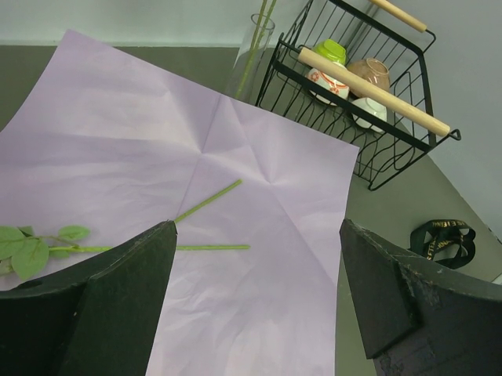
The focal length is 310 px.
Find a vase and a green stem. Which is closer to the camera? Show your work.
Vase: pixel (259, 31), depth ≈ 41.2 cm
Green stem: pixel (230, 187), depth ≈ 50.7 cm
Comparison: 41.2 < 50.7
Closer: vase
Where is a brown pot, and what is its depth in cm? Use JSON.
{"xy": [370, 70], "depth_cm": 75.2}
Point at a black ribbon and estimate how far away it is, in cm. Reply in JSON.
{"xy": [445, 231], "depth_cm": 60.8}
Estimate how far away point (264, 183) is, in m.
0.533
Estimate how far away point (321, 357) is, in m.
0.409
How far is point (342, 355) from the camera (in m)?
0.421
